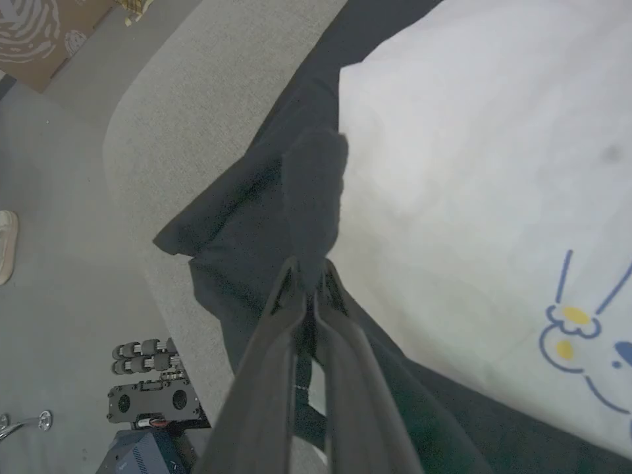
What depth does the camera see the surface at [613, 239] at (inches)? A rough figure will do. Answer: Roughly 5 in
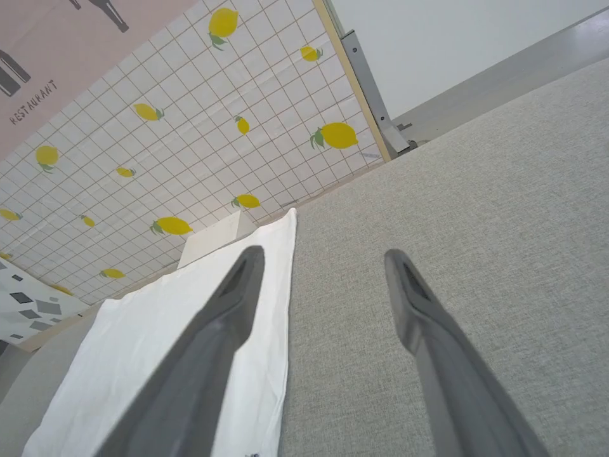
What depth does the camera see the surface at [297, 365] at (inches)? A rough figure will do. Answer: Roughly 9 in
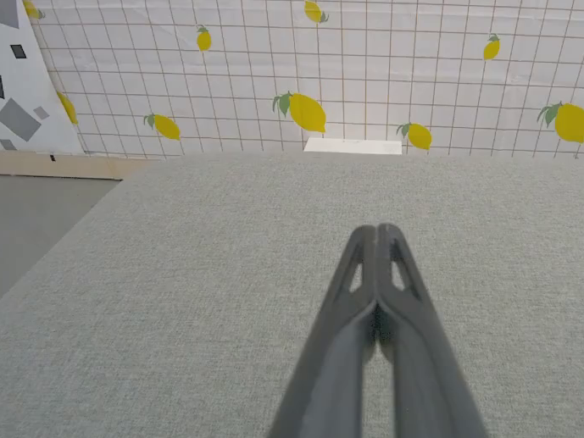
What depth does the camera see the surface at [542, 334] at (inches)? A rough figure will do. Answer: Roughly 9 in
